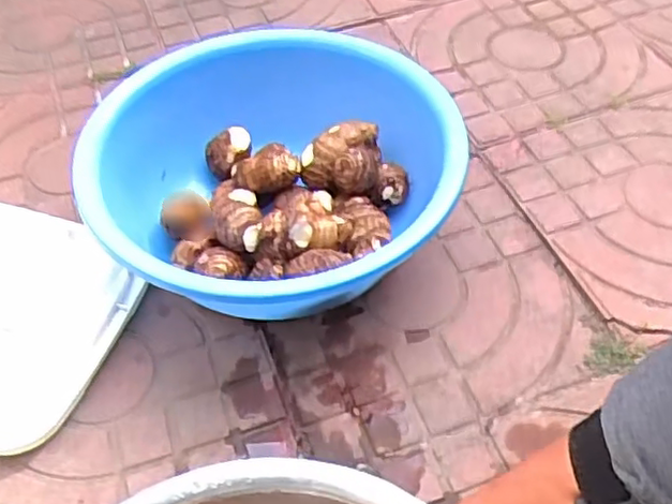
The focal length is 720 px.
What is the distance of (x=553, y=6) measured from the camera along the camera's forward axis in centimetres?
101.5

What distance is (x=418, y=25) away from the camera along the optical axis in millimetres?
999

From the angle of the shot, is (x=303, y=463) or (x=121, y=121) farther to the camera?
(x=121, y=121)

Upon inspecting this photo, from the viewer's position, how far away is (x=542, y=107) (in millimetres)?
872

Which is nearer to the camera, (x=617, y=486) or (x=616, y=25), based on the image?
(x=617, y=486)

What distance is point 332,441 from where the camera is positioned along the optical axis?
61.1 centimetres

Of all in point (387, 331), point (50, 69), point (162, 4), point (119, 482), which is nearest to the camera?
point (119, 482)

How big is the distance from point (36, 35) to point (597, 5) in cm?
80.1

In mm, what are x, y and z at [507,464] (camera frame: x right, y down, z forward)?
(140, 174, 586)

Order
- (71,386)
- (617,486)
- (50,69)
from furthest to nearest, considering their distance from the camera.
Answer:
(50,69)
(71,386)
(617,486)

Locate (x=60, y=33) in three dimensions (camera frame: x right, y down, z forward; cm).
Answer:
(-40.1, -31.7, 104.4)

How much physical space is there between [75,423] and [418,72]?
1.531ft

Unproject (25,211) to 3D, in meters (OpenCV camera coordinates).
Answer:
(-0.327, -0.042, 0.756)

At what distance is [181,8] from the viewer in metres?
1.056

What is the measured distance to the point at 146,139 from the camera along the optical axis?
74.3cm

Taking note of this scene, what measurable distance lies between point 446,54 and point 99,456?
64.6 cm

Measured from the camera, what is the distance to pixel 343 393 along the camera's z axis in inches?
25.14

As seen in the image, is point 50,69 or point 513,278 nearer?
point 513,278

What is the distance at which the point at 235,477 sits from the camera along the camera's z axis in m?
0.487

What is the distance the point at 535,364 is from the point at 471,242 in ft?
0.487

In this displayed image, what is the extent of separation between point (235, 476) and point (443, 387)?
0.221 m

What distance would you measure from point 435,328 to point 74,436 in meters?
0.331

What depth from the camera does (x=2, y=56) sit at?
991 mm
